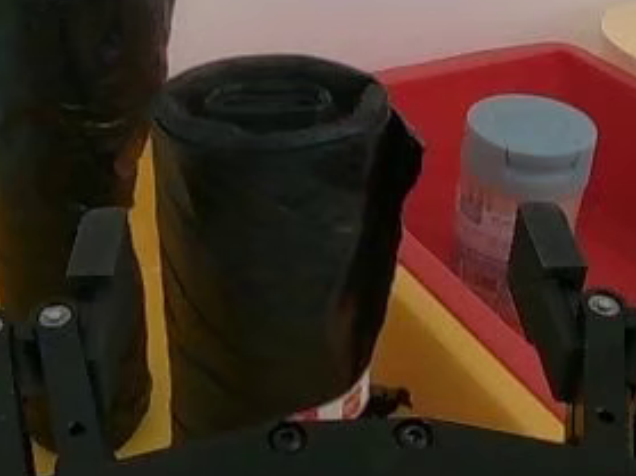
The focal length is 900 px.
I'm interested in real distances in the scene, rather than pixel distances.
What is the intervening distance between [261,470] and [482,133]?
27.1 cm

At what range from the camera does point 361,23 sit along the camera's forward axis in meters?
0.478

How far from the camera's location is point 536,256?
0.167 metres

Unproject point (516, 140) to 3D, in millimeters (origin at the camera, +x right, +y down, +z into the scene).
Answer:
(81, -41, 366)

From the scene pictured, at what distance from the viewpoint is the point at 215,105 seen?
0.623 feet

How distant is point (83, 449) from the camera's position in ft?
0.457

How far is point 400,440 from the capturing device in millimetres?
126

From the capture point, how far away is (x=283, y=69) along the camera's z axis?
199 mm

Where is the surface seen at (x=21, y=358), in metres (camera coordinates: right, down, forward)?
(-0.050, 0.020, 0.154)

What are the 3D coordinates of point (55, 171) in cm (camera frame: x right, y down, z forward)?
(-7.2, -1.9, 24.7)

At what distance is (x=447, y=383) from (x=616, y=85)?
0.249 m

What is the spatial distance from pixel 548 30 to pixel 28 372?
1.476ft

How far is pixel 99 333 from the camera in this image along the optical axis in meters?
0.156

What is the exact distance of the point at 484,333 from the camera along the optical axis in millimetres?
290

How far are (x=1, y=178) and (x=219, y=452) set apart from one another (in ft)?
0.508

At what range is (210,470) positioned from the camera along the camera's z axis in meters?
0.121
